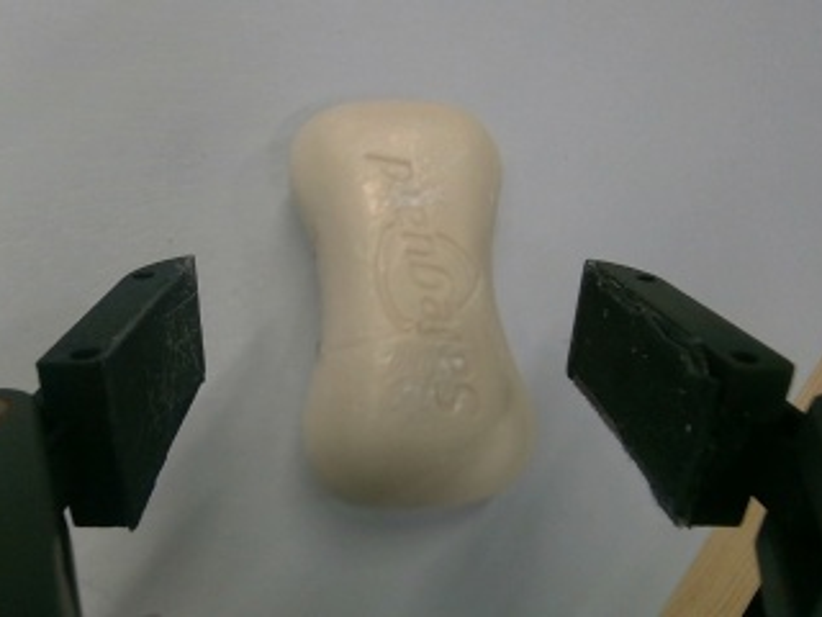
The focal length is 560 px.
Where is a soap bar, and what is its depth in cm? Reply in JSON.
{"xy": [417, 417], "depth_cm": 11.1}
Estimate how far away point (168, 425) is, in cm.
9.1
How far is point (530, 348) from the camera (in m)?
0.15
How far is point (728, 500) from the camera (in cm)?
7.6
